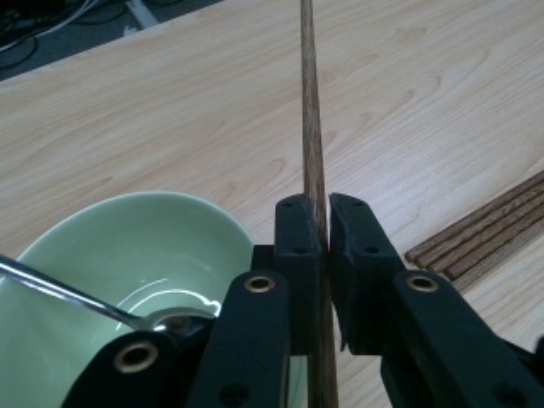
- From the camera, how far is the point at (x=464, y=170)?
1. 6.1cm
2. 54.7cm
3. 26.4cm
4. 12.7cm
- 3. 26.4cm
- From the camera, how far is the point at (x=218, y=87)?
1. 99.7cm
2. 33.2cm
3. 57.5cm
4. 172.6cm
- 2. 33.2cm
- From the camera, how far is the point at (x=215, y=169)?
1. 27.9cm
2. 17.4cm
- 1. 27.9cm
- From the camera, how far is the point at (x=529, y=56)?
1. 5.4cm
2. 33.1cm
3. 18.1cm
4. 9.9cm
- 2. 33.1cm
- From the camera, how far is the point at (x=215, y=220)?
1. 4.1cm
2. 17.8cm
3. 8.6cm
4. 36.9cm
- 2. 17.8cm
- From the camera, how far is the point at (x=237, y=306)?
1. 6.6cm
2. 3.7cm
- 1. 6.6cm
